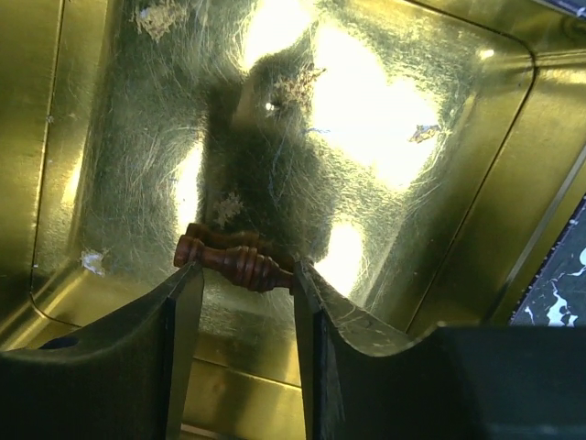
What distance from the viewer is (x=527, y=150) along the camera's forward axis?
14.3 cm

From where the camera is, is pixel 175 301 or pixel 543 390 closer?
pixel 543 390

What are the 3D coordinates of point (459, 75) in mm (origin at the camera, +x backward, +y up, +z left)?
(-148, 52, -60)

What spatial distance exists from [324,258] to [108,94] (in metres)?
0.107

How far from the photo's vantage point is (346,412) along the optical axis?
0.200 ft

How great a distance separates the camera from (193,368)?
0.179m

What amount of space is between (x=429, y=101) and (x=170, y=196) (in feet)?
0.348

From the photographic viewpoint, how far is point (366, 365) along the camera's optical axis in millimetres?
49

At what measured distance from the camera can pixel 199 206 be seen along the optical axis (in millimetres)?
160

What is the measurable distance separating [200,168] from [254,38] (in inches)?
2.02

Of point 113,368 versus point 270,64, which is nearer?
point 113,368

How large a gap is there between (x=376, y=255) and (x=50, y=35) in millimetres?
145

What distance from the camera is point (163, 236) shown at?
16.3cm

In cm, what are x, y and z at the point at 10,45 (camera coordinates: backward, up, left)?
(-10.8, 5.0, 8.1)

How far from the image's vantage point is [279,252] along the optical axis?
0.168 metres

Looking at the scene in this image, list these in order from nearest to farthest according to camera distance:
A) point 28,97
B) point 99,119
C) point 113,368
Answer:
point 113,368
point 28,97
point 99,119

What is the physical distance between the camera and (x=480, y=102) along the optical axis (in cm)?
15.2

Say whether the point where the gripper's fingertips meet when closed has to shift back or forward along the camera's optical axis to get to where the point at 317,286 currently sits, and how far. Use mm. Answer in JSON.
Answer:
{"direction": "back", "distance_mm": 33}

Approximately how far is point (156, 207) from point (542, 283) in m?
0.173

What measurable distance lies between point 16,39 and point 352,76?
4.25 inches

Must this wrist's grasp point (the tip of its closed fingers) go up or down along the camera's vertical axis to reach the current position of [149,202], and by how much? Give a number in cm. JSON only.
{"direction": "up", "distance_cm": 2.6}

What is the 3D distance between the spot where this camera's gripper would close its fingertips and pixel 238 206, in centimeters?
2.8

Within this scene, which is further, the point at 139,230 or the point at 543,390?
the point at 139,230

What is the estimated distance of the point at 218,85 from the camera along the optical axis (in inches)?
5.69

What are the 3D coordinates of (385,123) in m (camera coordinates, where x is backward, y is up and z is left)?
(-0.153, 0.036, -0.035)

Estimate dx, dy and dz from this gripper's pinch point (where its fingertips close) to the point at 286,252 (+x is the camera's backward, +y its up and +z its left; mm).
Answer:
(-21, 5, -15)

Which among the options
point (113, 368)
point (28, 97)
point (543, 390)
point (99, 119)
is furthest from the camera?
point (99, 119)
